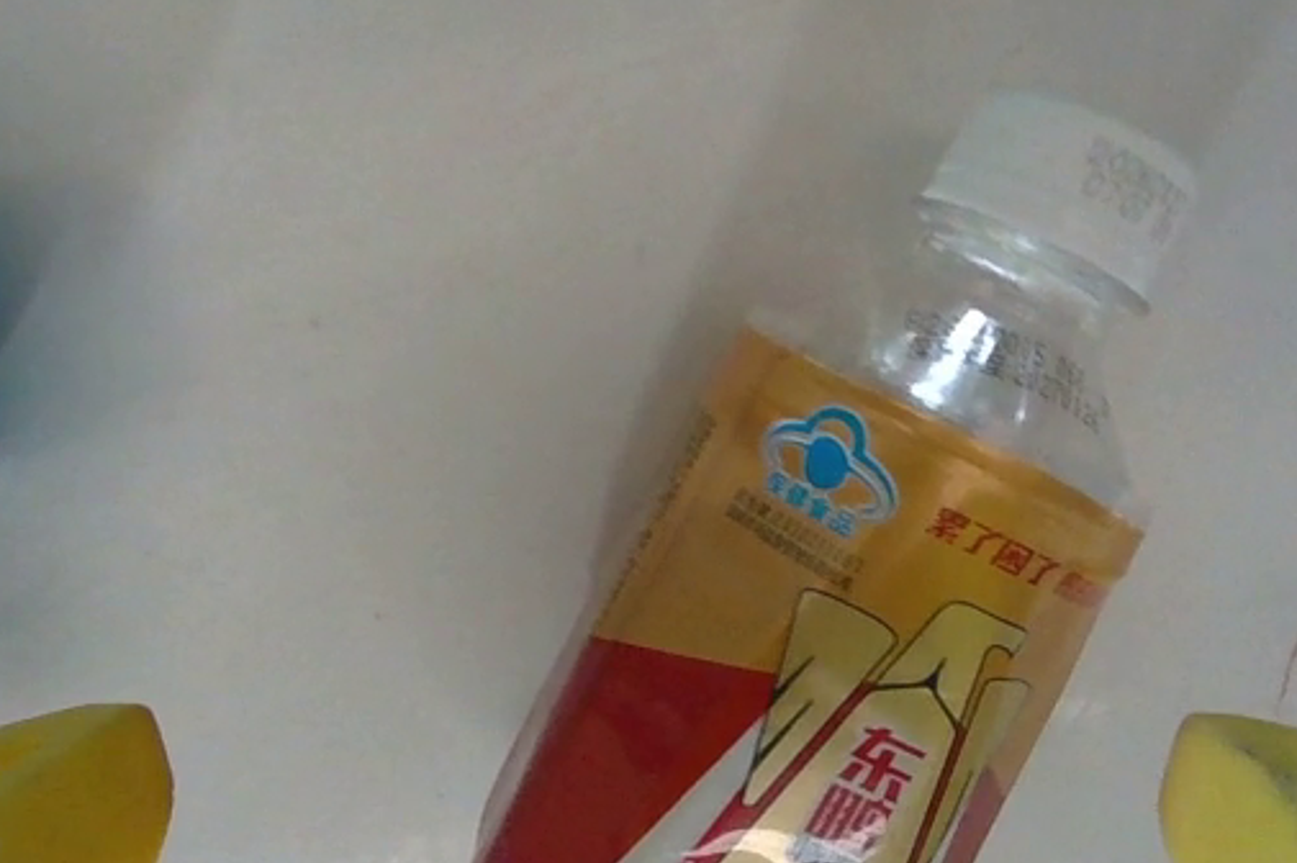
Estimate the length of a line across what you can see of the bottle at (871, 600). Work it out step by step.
Actual size ≈ 5.2 cm
Opposite edges: (666, 494), (1056, 696)
Size in the image = sqrt((1056 - 666)^2 + (696 - 494)^2) = 439 px
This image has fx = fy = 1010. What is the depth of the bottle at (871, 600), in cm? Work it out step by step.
Distance from the camera = focal length * actual size / size in the image = 1010 * 5.2 / 439 = 12.0 cm
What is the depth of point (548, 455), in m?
0.16
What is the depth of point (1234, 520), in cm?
16.7
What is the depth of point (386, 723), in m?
0.17
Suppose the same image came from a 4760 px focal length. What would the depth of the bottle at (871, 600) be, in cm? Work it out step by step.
Distance from the camera = focal length * actual size / size in the image = 4760 * 5.2 / 439 = 56.4 cm
